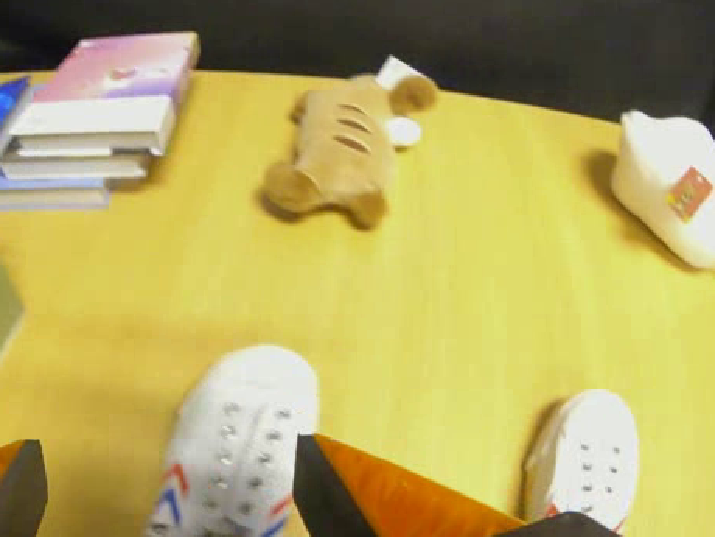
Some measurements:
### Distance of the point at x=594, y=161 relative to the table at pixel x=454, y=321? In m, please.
~0.386 meters

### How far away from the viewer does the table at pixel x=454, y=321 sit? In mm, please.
422 millimeters.

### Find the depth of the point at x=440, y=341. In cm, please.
40.6 centimeters.

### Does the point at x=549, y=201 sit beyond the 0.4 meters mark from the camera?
yes

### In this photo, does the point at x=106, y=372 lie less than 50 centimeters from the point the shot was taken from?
yes

